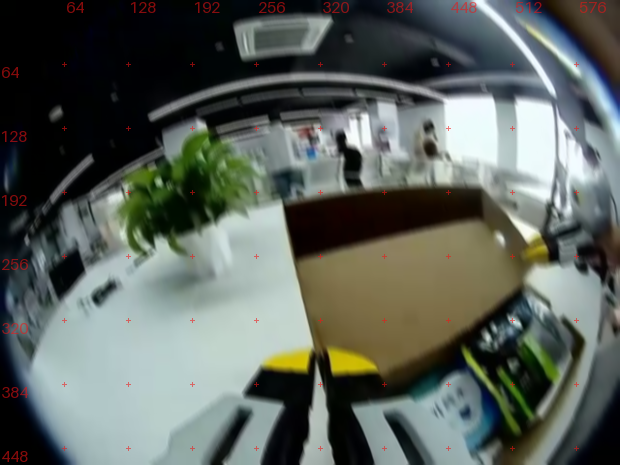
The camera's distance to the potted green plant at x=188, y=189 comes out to 0.33 m.
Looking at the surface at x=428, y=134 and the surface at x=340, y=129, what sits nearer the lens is the surface at x=428, y=134.
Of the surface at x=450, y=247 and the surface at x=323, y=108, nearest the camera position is the surface at x=450, y=247.
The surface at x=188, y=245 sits 0.39 m from the camera.
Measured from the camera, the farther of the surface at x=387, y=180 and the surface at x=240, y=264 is the surface at x=387, y=180.
